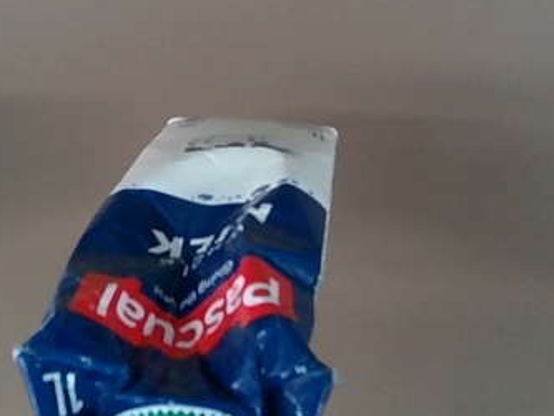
**Question:** From where the camera sits, does point (426, 152) lie nearer than point (253, 346)?
(a) Yes (b) No
**Answer:** b

**Question:** closest to cam between point (263, 356) and point (29, 182)?
(a) point (263, 356) (b) point (29, 182)
**Answer:** a

**Question:** please estimate depth for point (98, 62)
(a) 30 inches (b) 19 inches
**Answer:** b

**Question:** Would point (363, 227) be more than 50 inches from the camera in this shot?
(a) Yes (b) No
**Answer:** b

**Question:** What distance is point (318, 27) from the camera at?
(a) 10 inches (b) 19 inches
**Answer:** b

**Question:** How long would a straight line from point (253, 346) to point (98, 62) be?
(a) 16 inches (b) 8 inches (c) 4 inches
**Answer:** a

